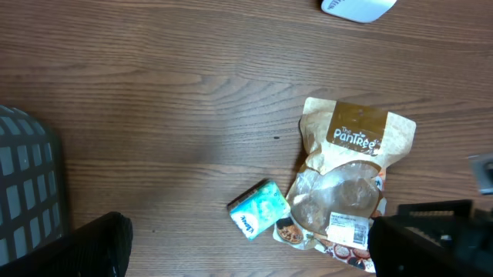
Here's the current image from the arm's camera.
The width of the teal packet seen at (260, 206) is 7.3 cm.
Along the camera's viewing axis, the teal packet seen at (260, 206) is 34.2 cm out.
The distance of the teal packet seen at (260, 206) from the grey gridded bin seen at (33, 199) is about 24.7 cm.
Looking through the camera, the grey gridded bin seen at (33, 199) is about 23.3 cm away.
